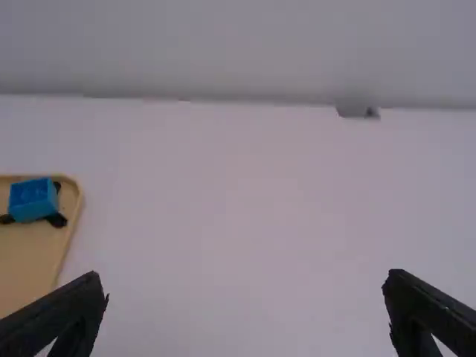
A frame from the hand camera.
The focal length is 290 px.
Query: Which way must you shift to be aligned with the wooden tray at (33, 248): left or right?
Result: left
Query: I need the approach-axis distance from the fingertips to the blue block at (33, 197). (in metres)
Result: 0.160 meters
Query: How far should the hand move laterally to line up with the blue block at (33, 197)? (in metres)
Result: 0.194 meters left
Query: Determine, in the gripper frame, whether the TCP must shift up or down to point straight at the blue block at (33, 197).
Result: down
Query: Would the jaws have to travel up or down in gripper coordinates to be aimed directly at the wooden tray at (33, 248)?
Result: down
